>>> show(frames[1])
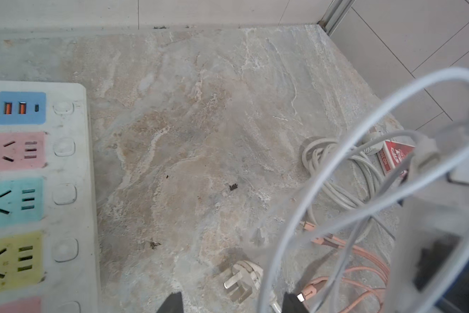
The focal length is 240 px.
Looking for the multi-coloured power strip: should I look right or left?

Left

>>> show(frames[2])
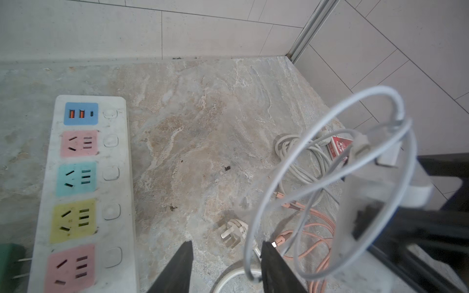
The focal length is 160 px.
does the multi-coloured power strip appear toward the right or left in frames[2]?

Left

